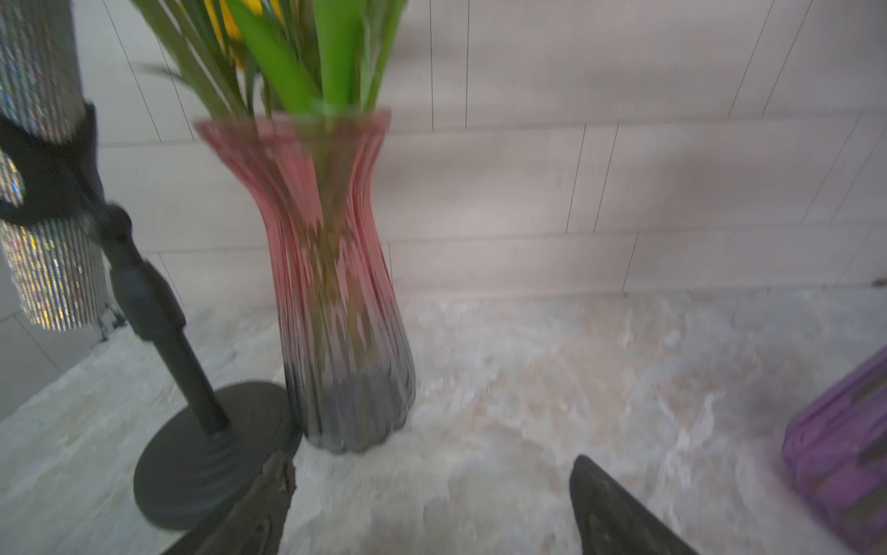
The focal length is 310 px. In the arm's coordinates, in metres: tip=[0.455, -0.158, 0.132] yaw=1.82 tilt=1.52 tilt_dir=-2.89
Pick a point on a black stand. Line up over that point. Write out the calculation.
Black stand: pixel (201, 461)
Where the gripper would land: below the image
Error right in the image ≈ -0.171 m
Error up in the image ≈ 0.073 m
Image right, in the arm's axes = (cos(yaw), sin(yaw)) = (cos(1.82), sin(1.82)) = (-0.247, 0.969)
Image up, in the arm's axes = (-sin(yaw), cos(yaw)) = (-0.969, -0.247)
Move = error right × image right + error up × image up = -0.171 × (-0.247, 0.969) + 0.073 × (-0.969, -0.247) = (-0.028, -0.184) m
Goal = tip + move = (0.455, -0.158) + (-0.028, -0.184) = (0.427, -0.342) m
Distance to move = √((-0.028)² + (-0.184)²) = 0.186 m
Lined up already (within 0.02 m)? 0.186 ≥ 0.02, so no
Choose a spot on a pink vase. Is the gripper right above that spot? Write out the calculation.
Pink vase: pixel (303, 163)
Where the gripper would land: below the image
Error right in the image ≈ -0.060 m
Error up in the image ≈ 0.094 m
Image right, in the arm's axes = (cos(yaw), sin(yaw)) = (cos(1.82), sin(1.82)) = (-0.247, 0.969)
Image up, in the arm's axes = (-sin(yaw), cos(yaw)) = (-0.969, -0.247)
Move = error right × image right + error up × image up = -0.060 × (-0.247, 0.969) + 0.094 × (-0.969, -0.247) = (-0.076, -0.081) m
Goal = tip + move = (0.455, -0.158) + (-0.076, -0.081) = (0.379, -0.239) m
Distance to move = √((-0.076)² + (-0.081)²) = 0.111 m
Lined up (within 0.02 m)? 0.111 ≥ 0.02, so no
